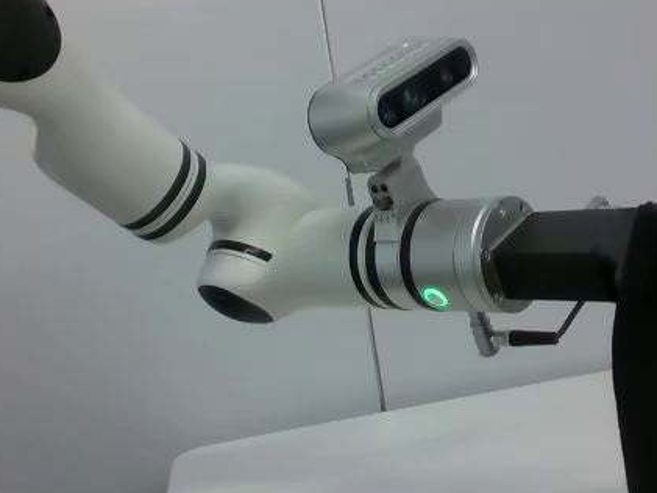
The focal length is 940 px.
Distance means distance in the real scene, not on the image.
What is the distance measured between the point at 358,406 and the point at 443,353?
0.091 metres

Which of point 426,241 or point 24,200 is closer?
point 426,241

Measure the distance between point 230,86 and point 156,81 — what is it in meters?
0.061

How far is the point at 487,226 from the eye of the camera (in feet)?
1.458

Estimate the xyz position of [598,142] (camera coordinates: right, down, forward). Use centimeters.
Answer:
(24.2, -9.3, 84.2)

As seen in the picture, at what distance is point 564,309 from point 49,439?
466 millimetres

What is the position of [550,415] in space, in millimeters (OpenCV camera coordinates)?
(183, 140, 781)

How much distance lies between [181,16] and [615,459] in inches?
19.22

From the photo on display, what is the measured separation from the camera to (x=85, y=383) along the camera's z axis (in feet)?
2.680

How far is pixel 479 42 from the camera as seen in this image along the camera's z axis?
2.690 ft

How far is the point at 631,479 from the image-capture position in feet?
1.129

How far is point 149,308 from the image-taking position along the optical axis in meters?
0.815

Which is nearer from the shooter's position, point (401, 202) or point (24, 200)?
point (401, 202)

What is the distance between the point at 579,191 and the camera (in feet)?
2.772

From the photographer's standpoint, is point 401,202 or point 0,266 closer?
point 401,202

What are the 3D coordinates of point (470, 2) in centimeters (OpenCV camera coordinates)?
(12.3, -21.1, 81.5)

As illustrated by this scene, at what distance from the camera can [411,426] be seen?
807mm

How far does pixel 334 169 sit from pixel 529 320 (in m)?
0.225

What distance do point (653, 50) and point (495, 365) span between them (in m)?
0.315

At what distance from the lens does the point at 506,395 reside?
853mm

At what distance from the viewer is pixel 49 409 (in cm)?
81.6
